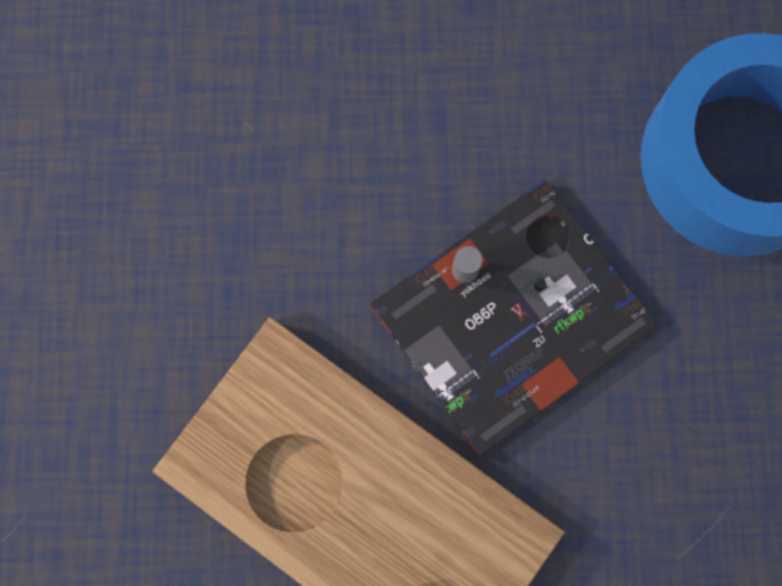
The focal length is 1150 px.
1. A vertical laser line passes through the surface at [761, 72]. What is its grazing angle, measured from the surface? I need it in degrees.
0
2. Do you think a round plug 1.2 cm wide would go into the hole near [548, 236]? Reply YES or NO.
YES
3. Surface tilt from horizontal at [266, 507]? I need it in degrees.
0
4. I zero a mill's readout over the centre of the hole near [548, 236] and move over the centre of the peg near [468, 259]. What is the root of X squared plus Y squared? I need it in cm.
5.0
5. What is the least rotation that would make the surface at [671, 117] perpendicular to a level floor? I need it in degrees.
90
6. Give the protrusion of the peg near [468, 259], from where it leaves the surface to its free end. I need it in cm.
2.6
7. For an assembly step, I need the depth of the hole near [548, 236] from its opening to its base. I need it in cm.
0.7
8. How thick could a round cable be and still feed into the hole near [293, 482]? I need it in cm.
5.1
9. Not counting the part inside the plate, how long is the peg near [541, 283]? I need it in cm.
1.0
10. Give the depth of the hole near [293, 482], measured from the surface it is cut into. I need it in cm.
1.0
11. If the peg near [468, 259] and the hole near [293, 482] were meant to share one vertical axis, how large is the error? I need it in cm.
14.7
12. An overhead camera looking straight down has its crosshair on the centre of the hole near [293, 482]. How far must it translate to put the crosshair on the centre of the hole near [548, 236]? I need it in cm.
19.2
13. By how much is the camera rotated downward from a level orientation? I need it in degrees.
79
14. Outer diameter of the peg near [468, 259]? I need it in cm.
1.4
